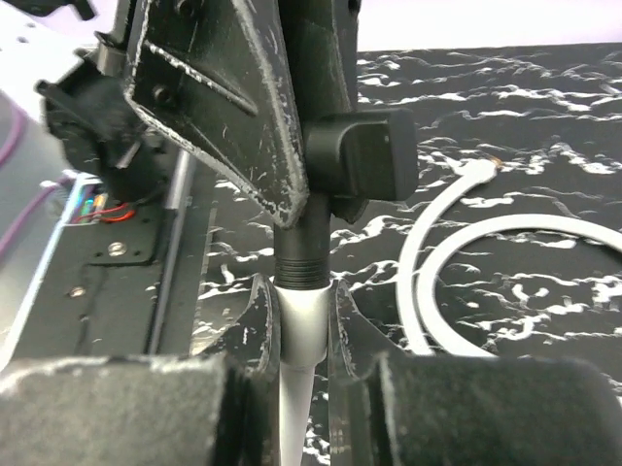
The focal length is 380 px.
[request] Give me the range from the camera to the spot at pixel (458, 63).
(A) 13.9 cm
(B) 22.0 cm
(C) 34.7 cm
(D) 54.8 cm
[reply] D
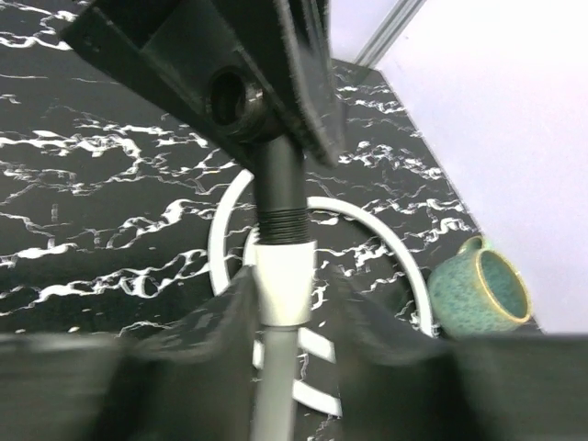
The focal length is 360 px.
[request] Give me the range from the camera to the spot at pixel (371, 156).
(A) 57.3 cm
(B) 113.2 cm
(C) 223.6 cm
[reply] A
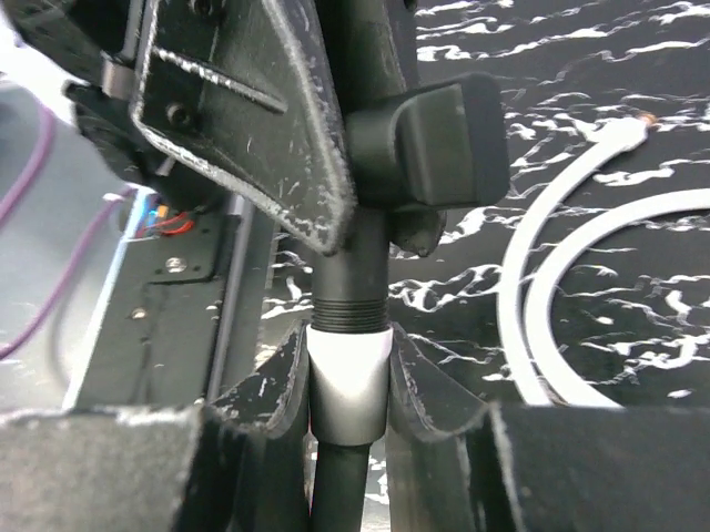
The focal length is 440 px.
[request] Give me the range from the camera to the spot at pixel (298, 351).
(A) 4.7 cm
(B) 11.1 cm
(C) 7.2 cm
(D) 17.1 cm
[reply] B
